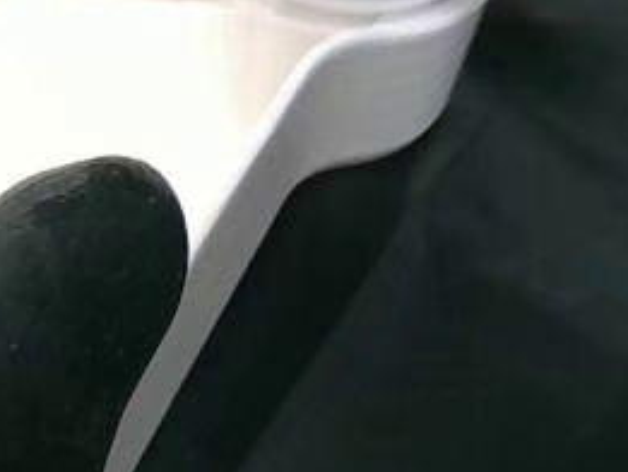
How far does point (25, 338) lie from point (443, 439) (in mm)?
108

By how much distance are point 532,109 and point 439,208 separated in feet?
0.124

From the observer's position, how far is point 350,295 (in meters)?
0.182

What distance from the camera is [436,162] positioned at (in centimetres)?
20.3

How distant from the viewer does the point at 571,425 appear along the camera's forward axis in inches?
6.74

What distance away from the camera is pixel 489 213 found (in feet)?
0.649

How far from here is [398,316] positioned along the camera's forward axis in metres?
0.181

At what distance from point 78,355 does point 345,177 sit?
0.123 m

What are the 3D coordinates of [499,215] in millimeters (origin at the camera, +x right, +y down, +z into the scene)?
(38, -4, 198)

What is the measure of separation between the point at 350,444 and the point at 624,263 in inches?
2.70

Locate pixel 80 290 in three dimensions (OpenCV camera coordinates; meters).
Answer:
(-0.018, 0.004, 0.080)

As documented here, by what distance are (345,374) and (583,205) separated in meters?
0.065

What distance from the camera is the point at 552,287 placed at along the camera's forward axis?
0.619 ft

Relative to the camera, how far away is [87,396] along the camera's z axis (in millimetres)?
80

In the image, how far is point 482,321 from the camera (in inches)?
7.19

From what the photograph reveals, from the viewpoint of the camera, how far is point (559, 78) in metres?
0.222

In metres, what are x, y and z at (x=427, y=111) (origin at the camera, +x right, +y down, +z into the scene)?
(0.022, -0.025, 0.192)

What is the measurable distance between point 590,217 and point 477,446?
0.192ft
